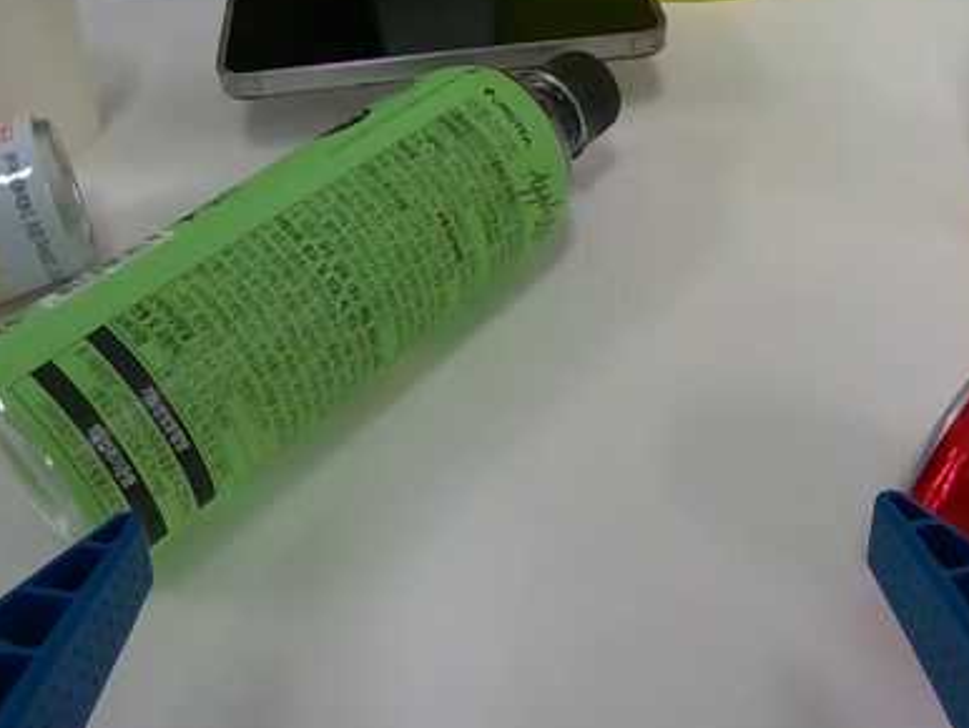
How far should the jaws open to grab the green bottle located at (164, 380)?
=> Approximately 5.8cm.
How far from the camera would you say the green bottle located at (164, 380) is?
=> Approximately 21.0cm.
